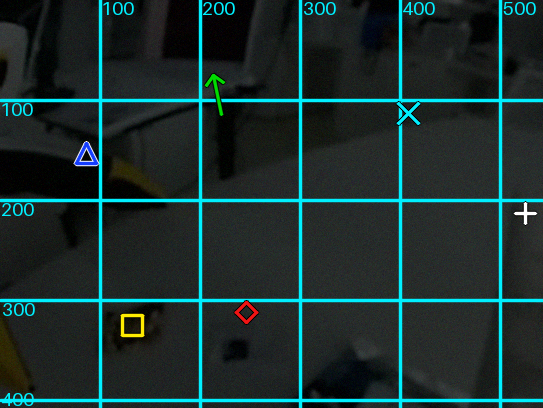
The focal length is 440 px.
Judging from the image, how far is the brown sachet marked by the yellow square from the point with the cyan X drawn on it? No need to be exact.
I get 2618 millimeters.

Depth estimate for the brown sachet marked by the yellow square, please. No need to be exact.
Around 371 millimeters.

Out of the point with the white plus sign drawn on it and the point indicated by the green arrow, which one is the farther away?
The point indicated by the green arrow lies farther out.

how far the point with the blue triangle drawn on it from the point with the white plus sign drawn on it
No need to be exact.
It comes to 258 millimeters.

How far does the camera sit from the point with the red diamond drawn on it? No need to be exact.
371 millimeters.

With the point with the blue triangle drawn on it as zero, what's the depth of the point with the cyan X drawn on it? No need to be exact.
2432 millimeters more distance.

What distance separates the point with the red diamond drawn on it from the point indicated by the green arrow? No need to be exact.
Roughly 436 millimeters.

